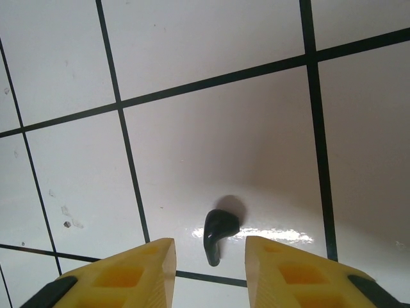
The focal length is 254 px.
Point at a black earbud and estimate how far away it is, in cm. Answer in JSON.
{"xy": [219, 231], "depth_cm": 11.5}
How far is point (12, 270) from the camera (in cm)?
23.9
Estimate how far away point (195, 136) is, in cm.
12.4
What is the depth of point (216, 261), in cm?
12.6
